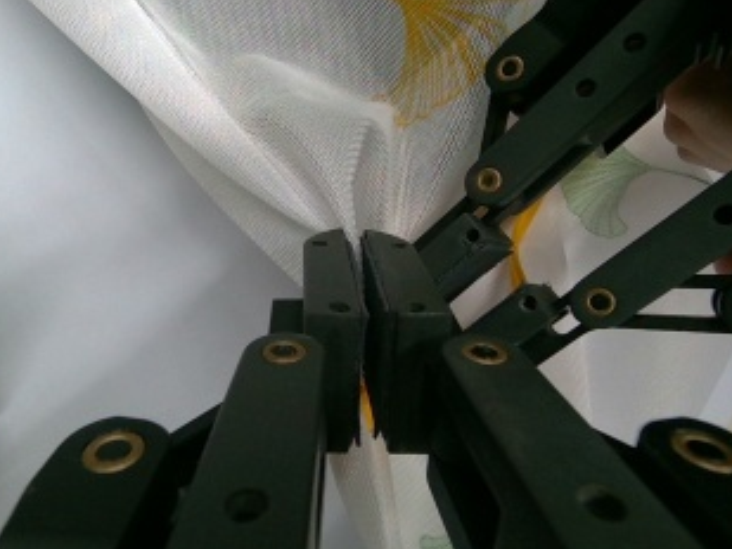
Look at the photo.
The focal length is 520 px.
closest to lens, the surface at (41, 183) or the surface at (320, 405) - The surface at (320, 405).
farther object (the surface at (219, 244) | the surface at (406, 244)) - The surface at (219, 244).
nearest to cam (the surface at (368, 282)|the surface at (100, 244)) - The surface at (368, 282).
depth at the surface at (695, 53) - 105 mm.
